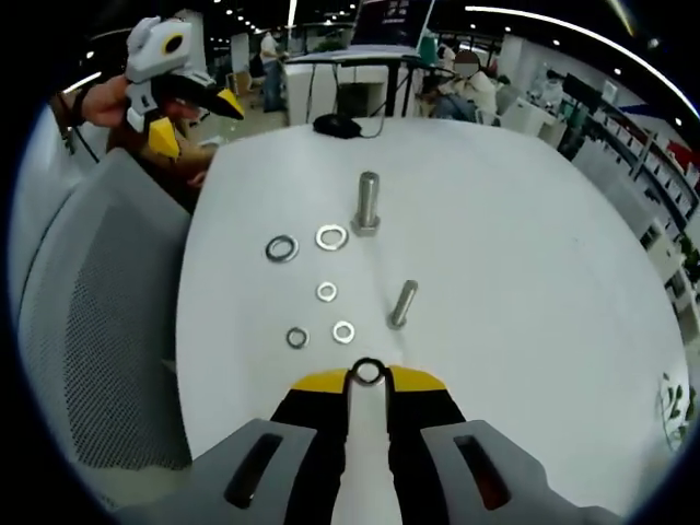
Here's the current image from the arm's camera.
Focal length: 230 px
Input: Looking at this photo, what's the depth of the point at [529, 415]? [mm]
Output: It's roughly 136 mm from the lens.
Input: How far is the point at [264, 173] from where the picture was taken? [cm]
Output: Its depth is about 32.8 cm.
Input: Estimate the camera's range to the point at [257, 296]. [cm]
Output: About 20.3 cm.
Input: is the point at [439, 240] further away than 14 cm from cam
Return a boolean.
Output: true
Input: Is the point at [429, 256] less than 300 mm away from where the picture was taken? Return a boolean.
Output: true
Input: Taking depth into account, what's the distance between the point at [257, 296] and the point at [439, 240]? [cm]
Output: 20.3 cm or so.
